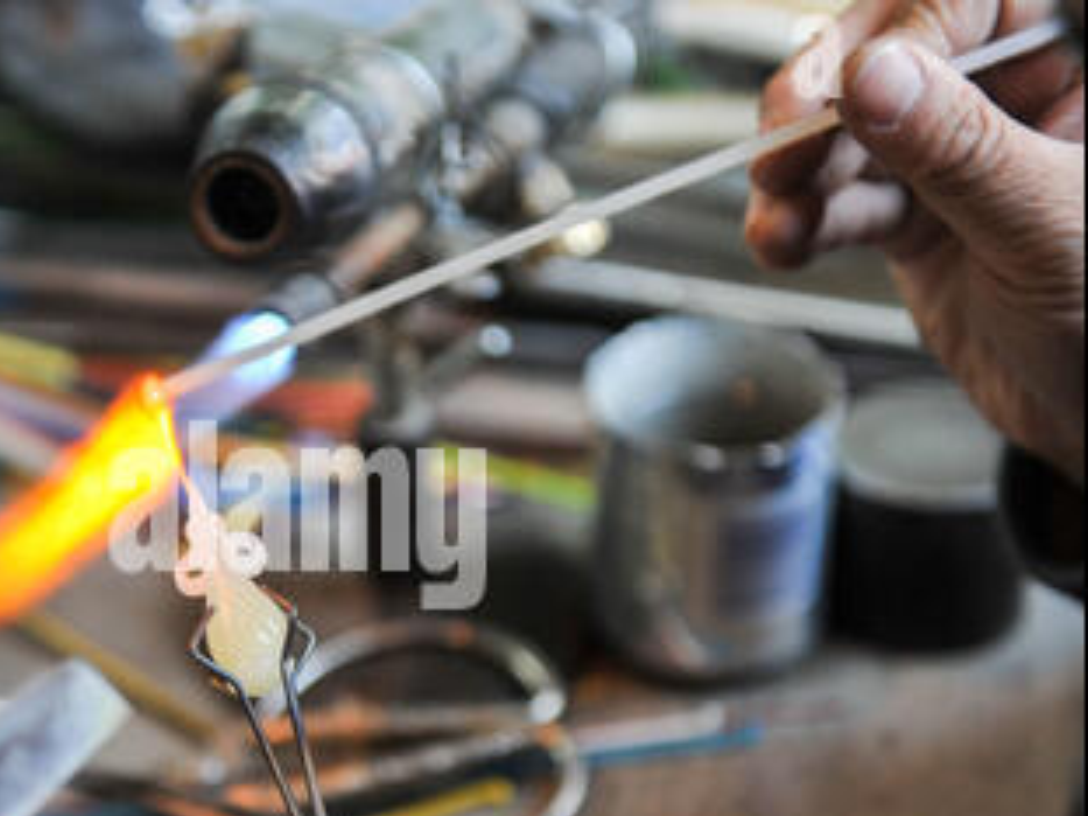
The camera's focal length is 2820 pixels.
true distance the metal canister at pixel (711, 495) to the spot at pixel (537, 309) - 208 mm.
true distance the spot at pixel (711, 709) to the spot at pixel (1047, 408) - 133 mm.
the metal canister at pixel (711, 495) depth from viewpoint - 779 mm.
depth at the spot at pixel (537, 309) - 973 mm.
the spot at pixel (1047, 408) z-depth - 762 mm.
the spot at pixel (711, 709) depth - 823 mm.
